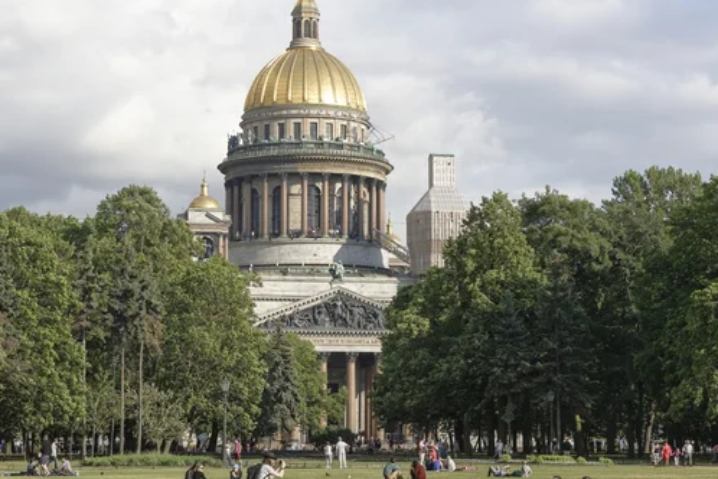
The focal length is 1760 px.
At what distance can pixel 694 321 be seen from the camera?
6998 centimetres

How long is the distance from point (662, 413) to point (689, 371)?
23.9 ft

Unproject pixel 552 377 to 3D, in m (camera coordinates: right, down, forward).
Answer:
(8.67, 6.15, 78.66)

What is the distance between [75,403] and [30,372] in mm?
2842

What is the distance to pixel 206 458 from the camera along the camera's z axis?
3084 inches

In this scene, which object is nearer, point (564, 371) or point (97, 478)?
point (97, 478)

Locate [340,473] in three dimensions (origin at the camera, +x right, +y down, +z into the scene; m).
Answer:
(-0.63, 8.20, 61.58)

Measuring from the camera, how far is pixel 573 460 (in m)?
69.9

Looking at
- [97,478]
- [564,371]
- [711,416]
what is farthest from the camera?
[564,371]

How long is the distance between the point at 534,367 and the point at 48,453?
25.4 m

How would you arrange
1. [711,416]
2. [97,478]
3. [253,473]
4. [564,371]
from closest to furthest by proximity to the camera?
1. [253,473]
2. [97,478]
3. [711,416]
4. [564,371]

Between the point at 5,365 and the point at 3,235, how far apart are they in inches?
309

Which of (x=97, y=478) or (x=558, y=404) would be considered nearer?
(x=97, y=478)

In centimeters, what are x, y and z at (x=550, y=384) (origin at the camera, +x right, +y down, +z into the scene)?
(863, 655, 7953)

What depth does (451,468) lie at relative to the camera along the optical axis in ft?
207

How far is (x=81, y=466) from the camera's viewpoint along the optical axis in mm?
70374

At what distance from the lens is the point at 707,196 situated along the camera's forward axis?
75702 millimetres

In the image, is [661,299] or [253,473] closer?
[253,473]

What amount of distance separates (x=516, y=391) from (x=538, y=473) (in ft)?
64.0

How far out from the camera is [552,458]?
232ft

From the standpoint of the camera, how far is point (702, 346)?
6973 centimetres

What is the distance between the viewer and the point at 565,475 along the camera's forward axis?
2299 inches

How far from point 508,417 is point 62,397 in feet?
65.6
